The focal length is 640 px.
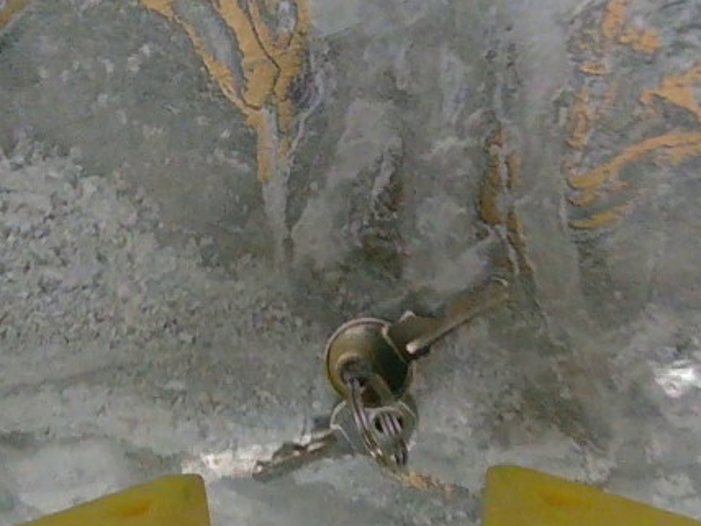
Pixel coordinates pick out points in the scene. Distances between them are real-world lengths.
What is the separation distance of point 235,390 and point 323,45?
0.185ft

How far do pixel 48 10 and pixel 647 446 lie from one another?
4.35 inches

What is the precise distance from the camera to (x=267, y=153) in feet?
0.30

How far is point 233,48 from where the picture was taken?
0.284 ft

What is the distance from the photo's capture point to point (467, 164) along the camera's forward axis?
3.50 inches

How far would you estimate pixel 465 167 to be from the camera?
0.09m

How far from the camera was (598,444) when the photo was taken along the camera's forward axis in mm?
102

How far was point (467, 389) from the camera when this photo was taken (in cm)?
10.1

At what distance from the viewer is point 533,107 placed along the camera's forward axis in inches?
3.36

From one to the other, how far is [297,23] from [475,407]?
0.06 meters

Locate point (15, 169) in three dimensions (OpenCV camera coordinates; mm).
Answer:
(-51, -14, 96)

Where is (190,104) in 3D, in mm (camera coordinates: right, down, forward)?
(-23, -22, 90)

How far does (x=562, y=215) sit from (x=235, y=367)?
0.183 ft

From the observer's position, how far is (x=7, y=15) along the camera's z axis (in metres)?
0.09

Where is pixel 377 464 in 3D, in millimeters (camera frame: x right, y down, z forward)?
(5, 34, 108)

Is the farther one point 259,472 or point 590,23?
point 259,472

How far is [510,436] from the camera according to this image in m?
0.10

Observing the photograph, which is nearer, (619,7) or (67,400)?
(619,7)

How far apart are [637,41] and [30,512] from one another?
0.13m

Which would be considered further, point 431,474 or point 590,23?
point 431,474
